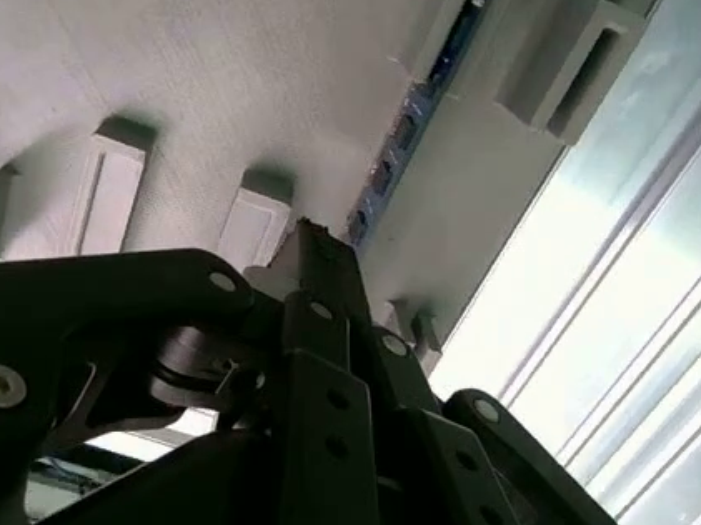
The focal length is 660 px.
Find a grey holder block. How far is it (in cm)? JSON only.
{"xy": [110, 180], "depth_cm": 20.5}
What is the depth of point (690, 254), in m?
0.228
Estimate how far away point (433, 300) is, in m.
0.236
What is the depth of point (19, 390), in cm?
7.6
